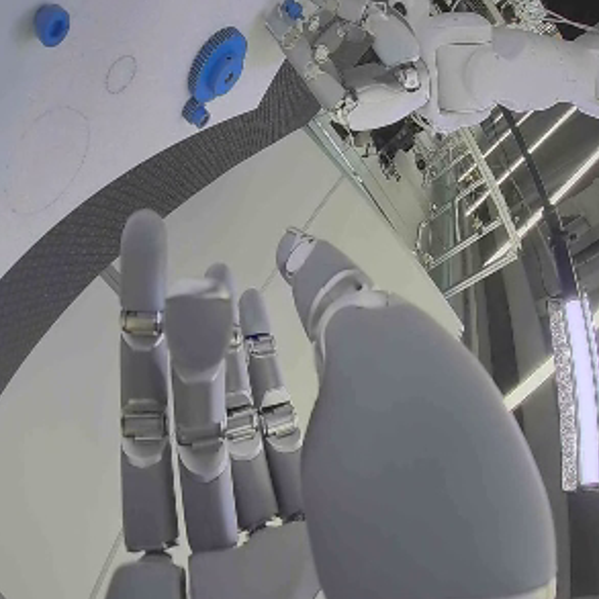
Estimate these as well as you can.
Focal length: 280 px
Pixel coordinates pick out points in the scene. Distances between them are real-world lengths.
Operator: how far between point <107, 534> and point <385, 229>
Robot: about 1396 mm
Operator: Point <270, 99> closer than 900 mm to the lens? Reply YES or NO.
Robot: YES
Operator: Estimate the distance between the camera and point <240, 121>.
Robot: about 367 mm
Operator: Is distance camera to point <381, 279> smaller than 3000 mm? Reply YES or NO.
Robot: YES
